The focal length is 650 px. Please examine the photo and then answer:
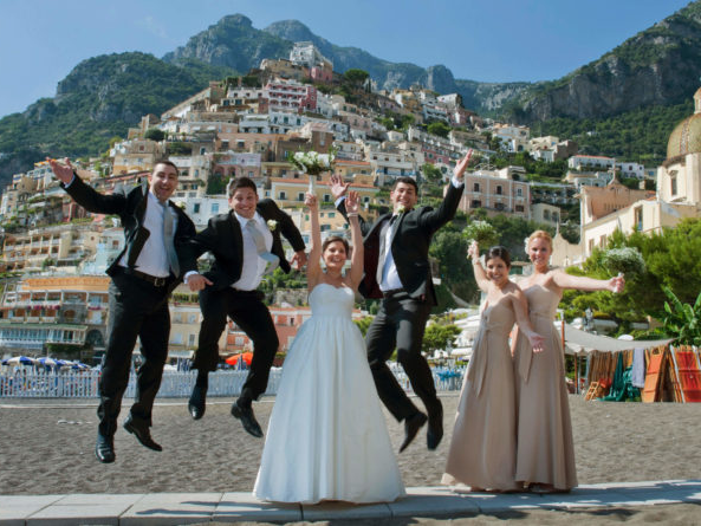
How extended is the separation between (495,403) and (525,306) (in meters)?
0.84

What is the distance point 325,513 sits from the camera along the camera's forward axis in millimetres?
4141

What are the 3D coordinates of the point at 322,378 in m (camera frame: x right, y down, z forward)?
(-0.19, 0.79, 4.46)

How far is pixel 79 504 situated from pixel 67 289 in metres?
69.3

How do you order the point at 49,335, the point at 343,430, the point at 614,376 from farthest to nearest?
the point at 49,335
the point at 614,376
the point at 343,430

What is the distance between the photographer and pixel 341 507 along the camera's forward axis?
4285 mm

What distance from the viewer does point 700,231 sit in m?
35.1

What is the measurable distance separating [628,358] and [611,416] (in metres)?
6.03

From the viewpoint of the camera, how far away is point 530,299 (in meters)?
5.53

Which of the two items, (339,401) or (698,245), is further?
(698,245)

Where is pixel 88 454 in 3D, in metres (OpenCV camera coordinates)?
(-3.04, 2.22, 7.53)

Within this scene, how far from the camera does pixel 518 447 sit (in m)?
5.12

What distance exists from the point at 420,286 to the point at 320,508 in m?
1.86

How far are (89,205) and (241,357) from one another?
23644 mm

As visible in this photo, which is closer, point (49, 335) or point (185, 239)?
point (185, 239)

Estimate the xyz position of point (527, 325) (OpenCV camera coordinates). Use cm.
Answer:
(144, 51, 527)

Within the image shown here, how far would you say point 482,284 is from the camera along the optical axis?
19.2ft

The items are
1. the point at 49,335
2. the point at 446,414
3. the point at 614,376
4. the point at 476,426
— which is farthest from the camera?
the point at 49,335

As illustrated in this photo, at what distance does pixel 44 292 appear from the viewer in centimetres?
6931

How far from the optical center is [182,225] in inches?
211

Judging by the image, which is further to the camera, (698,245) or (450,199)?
(698,245)

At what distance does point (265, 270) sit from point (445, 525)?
8.47ft

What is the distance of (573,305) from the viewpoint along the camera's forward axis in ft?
109
